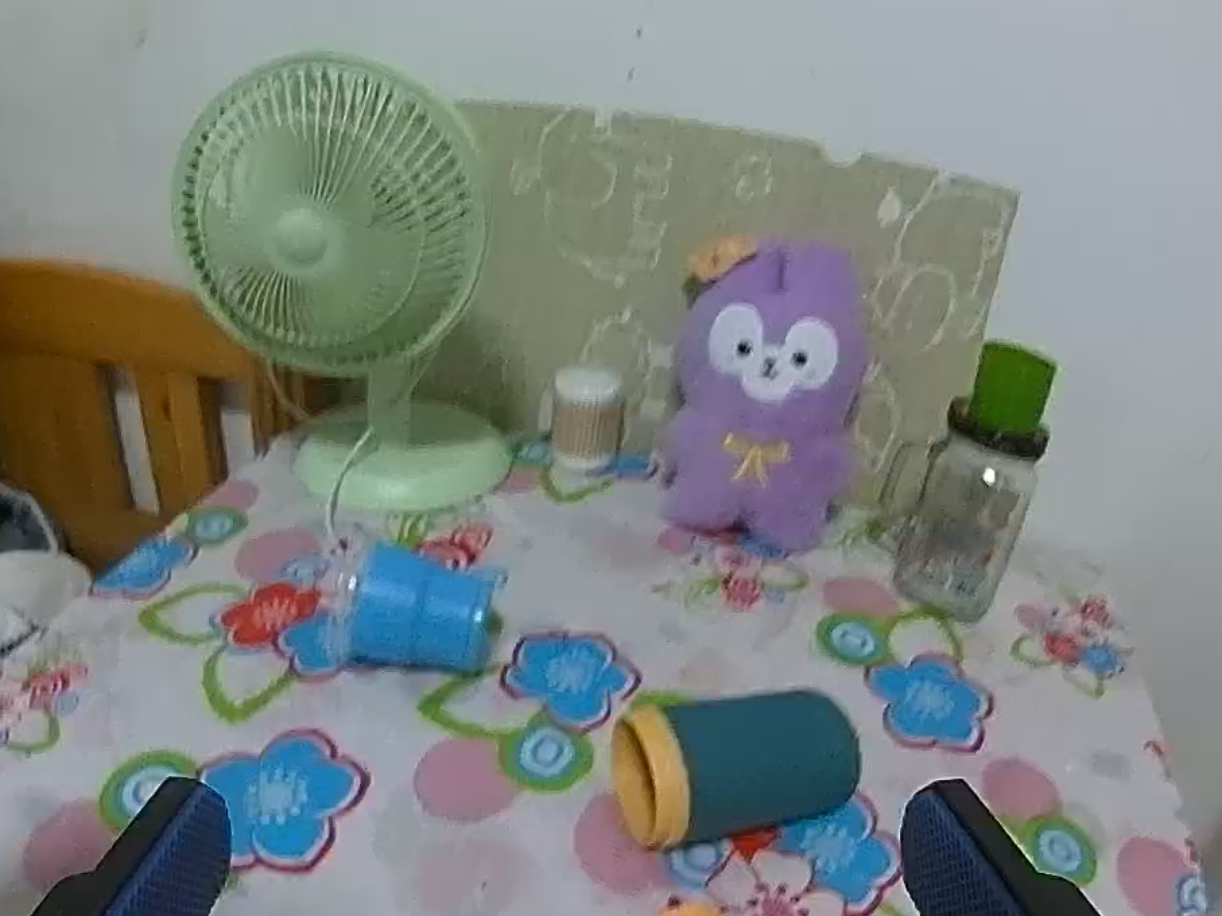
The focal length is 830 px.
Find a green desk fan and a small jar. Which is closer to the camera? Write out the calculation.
Green desk fan: pixel (336, 279), depth ≈ 47.6 cm
Small jar: pixel (588, 414), depth ≈ 65.4 cm
Compare the depths: 47.6 < 65.4
Closer to the camera: green desk fan
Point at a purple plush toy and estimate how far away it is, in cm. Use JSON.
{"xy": [767, 400], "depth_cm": 55.2}
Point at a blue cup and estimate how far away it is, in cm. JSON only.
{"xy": [423, 605], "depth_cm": 43.1}
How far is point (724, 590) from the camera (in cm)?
54.8
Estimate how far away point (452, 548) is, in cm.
56.9
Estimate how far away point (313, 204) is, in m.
0.447
